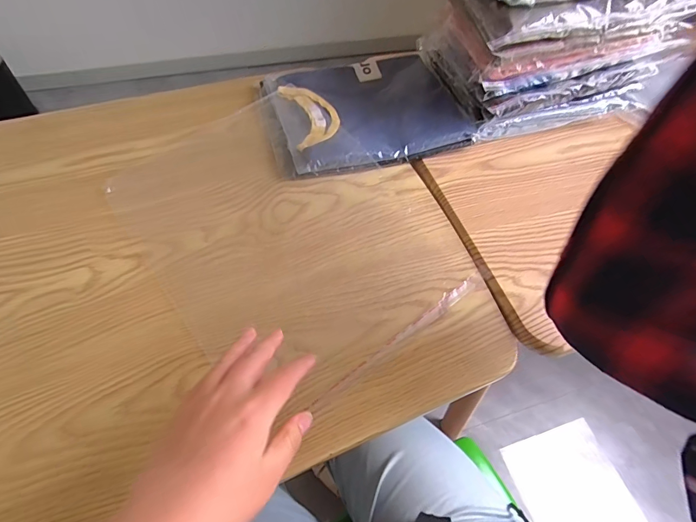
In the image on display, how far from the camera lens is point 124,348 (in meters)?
0.390

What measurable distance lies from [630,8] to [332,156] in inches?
15.75

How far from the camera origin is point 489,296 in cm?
44.8

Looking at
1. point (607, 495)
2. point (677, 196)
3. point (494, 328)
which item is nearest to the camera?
point (677, 196)

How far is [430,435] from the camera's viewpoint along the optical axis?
582 mm

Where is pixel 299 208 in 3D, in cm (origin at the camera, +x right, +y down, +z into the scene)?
(-6.2, -6.8, 50.4)

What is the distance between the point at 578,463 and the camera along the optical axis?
1075 millimetres

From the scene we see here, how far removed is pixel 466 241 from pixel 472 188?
0.095m

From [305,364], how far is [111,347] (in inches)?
8.87

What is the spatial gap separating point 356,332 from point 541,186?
0.349 m

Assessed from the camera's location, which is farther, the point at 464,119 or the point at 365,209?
the point at 464,119

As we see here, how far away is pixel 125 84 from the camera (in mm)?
1978

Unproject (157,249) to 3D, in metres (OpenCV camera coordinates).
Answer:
(-0.221, -0.014, 0.457)

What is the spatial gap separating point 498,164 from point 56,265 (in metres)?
0.582

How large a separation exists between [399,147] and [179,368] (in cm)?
38.7

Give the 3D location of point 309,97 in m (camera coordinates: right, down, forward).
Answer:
(-0.058, -0.245, 0.589)

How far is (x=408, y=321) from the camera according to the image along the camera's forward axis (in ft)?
1.393

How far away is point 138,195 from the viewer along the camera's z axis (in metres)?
0.490

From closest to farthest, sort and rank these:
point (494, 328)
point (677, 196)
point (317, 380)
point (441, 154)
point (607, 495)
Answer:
point (677, 196) < point (317, 380) < point (494, 328) < point (441, 154) < point (607, 495)

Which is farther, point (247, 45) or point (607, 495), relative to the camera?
point (247, 45)

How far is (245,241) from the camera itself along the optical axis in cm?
46.9

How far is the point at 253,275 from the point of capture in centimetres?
44.7

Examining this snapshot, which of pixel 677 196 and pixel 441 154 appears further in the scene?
pixel 441 154
